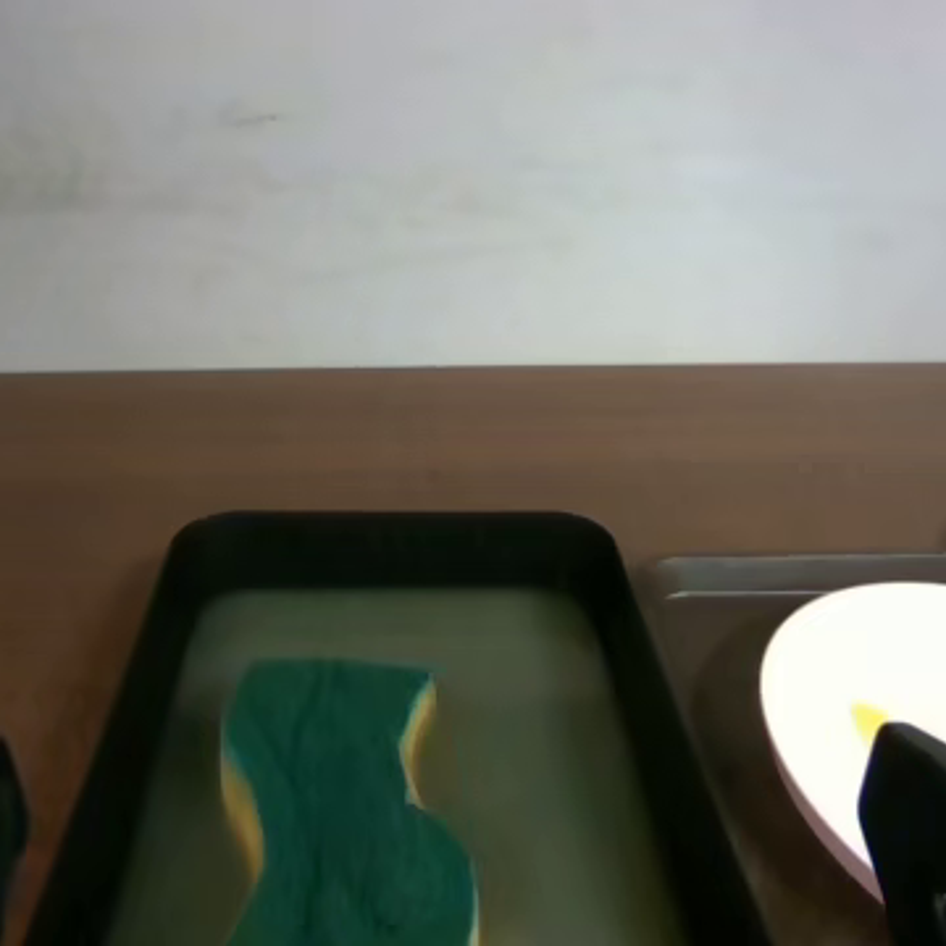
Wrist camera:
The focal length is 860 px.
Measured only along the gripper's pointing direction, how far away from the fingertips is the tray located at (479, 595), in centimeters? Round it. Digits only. 26
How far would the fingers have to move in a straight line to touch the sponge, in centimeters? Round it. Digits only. 17
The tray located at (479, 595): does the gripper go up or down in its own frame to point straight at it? down
